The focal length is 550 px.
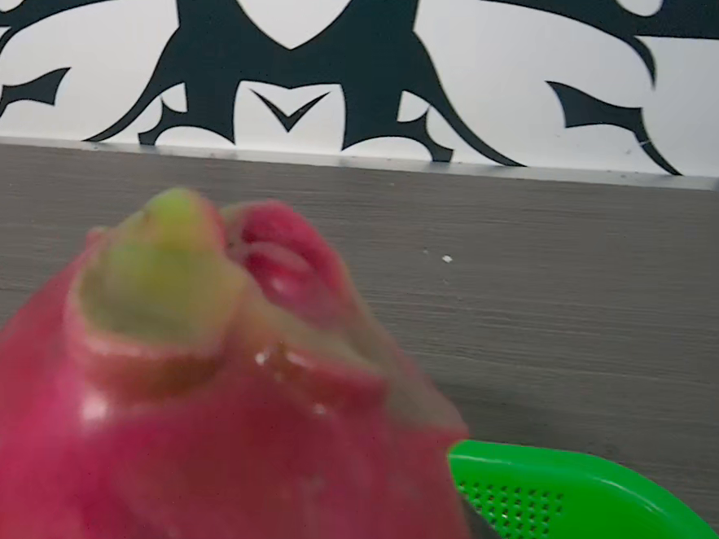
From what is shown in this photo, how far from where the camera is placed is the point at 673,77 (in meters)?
0.591

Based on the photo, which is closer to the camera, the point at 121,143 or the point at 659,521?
the point at 659,521

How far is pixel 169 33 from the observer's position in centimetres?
51.8

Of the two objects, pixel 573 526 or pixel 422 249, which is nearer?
pixel 573 526

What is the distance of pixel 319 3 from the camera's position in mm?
507

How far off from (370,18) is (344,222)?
187 mm

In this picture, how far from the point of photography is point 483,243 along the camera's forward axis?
1.861 feet

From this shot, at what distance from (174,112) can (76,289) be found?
1.893 feet

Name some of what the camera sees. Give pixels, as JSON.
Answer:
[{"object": "dragon fruit", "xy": [186, 509]}]

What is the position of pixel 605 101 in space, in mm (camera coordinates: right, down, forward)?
(229, -159, 608)

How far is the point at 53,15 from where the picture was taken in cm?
48.8

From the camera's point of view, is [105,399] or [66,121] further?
[66,121]

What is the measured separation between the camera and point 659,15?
54.4cm

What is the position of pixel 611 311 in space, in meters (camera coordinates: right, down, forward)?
(0.199, 0.028, 0.543)

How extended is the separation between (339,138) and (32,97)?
0.367 metres

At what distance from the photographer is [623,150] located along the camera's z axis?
25.62 inches

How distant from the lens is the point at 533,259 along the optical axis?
1.853 ft

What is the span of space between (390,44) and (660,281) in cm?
30.6
